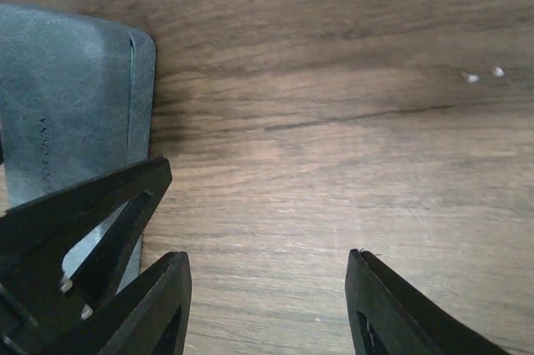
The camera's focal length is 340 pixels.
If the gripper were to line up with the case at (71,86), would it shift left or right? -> From what I can see, left.
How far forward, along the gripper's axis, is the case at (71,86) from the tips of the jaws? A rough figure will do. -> Approximately 0.07 m.
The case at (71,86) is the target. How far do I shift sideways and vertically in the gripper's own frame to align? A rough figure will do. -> It's 0.08 m to the left and 0.03 m up in the gripper's frame.
